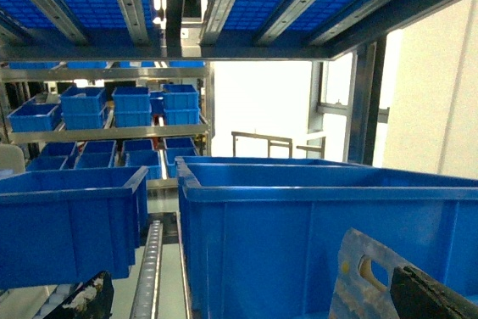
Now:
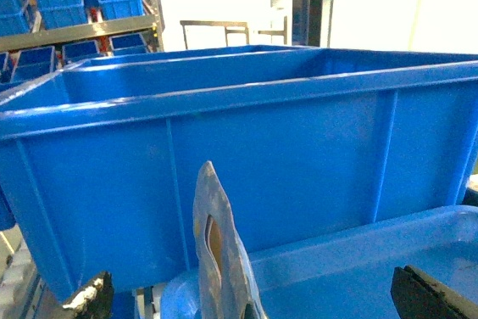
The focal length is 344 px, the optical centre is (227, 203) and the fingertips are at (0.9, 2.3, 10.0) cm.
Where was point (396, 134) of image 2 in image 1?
[456, 232]
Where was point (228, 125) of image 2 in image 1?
[348, 211]
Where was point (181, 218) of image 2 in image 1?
[306, 272]
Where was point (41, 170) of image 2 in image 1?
[230, 224]
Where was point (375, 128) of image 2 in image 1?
[440, 226]
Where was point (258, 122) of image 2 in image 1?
[366, 212]
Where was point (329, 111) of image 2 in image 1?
[410, 210]
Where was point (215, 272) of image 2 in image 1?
[371, 287]
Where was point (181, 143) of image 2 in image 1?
[317, 220]
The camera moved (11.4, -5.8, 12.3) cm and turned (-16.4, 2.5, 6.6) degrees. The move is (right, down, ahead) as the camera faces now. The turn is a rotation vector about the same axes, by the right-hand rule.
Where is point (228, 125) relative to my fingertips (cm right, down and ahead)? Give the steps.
Same point in image 1: (348, 211)
Lens distortion: small
With the camera's turn undone = (348, 211) rotated by (16.4, -2.5, -6.6) degrees = (330, 97)
Shift in x = 330 - 228 = 102 px
Pixels from centre = 330 - 227 = 103 px
Depth = (focal length · move right - pixels from centre · move ahead) / shift = (344 · 11.4 - 103 · 12.3) / 102 = (3921.6 - 1266.9) / 102 = 2654.7 / 102 = 26.0 cm
Right of the camera = (x - centre x) · depth / focal length = (228 - 227) · 26.0 / 344 = 0.1 cm
Down from the camera = (y - centre y) · depth / focal length = (125 - 203) · 26.0 / 344 = -5.9 cm
From the fingertips = (right, down, depth) - fingertips = (0.1, -5.9, 26.0) - (0.9, 2.3, 10.0) = (-0.8, -8.2, 16.0) cm
If I closed now, would that point be between the fingertips? no
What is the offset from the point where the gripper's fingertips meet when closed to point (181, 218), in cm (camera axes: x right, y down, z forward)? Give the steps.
Same point in image 1: (306, 272)
Lens distortion: small
With the camera's turn undone = (306, 272) rotated by (16.4, -2.5, -6.6) degrees = (291, 164)
Shift in x = 291 - 181 = 110 px
Pixels from centre = 291 - 227 = 64 px
Depth = (focal length · move right - pixels from centre · move ahead) / shift = (344 · 11.4 - 64 · 12.3) / 110 = (3921.6 - 787.2) / 110 = 3134.4 / 110 = 28.5 cm
Right of the camera = (x - centre x) · depth / focal length = (181 - 227) · 28.5 / 344 = -3.8 cm
Down from the camera = (y - centre y) · depth / focal length = (218 - 203) · 28.5 / 344 = 1.2 cm
From the fingertips = (right, down, depth) - fingertips = (-3.8, 1.2, 28.5) - (0.9, 2.3, 10.0) = (-4.7, -1.1, 18.5) cm
If I closed now, would that point be between the fingertips? no
